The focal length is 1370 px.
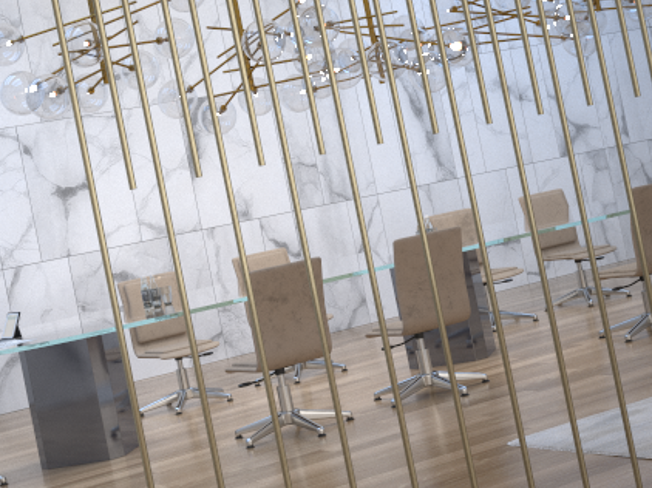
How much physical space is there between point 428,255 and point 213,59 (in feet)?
28.2

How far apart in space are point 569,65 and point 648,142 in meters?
1.33

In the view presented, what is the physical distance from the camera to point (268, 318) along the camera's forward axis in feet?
25.7

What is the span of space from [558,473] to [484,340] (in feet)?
12.8

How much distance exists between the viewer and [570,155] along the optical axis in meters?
5.28

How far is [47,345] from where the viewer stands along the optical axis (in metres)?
7.55

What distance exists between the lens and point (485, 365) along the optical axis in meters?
9.44

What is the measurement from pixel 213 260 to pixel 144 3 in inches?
99.7

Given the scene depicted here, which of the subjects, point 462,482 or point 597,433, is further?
point 597,433

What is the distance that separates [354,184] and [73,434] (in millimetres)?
4177

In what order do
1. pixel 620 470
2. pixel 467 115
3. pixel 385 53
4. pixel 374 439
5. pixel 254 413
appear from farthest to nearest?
1. pixel 467 115
2. pixel 254 413
3. pixel 374 439
4. pixel 620 470
5. pixel 385 53

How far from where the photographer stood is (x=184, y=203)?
1293cm

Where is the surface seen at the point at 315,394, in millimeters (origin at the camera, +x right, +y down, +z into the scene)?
(-76, 1037, 9546)

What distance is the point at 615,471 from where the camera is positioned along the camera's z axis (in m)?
5.75

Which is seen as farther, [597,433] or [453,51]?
[453,51]

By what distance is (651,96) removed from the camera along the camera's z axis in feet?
52.1

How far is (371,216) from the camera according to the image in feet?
45.7

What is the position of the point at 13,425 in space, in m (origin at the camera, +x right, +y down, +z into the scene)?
(-2.53, 1.48, 10.97)

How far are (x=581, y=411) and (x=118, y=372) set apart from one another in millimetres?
2935

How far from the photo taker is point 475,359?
975 centimetres

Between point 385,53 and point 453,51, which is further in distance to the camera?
point 453,51

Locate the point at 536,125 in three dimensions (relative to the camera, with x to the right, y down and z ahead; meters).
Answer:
(2.25, -1.28, 15.06)

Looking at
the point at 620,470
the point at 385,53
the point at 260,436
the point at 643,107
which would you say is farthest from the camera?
the point at 643,107
